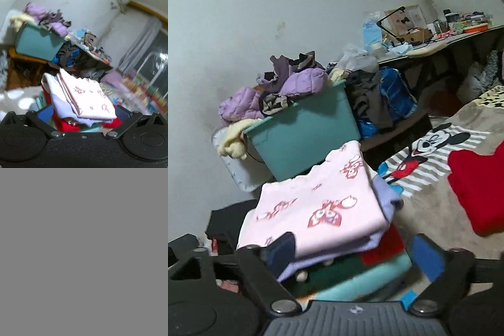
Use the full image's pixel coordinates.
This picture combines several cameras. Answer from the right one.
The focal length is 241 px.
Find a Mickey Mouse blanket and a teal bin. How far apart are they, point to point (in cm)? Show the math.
Mickey Mouse blanket: pixel (454, 207), depth ≈ 38.5 cm
Teal bin: pixel (306, 140), depth ≈ 99.5 cm
Difference across the image ≈ 43.4 cm
Depth difference = 99.5 − 38.5 = 61.0 cm
Total distance = √(difference across the image² + depth difference²) = √(43.4² + 61.0²) = 74.9 cm
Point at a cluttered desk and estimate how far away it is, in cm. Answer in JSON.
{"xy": [441, 43], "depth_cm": 94.2}
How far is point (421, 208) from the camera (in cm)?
42.1
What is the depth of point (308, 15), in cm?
122.5
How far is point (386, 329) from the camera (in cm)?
4.8
